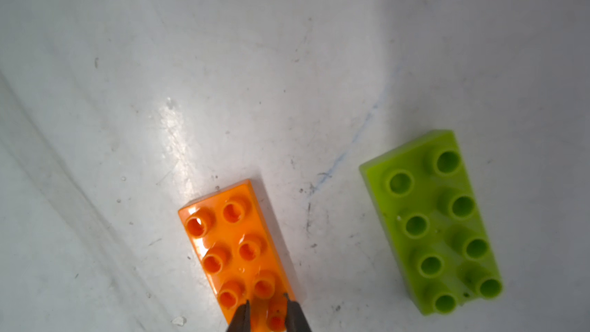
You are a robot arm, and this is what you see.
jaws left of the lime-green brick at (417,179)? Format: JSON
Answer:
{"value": true}
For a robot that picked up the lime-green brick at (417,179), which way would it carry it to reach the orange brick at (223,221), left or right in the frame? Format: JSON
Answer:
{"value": "left"}
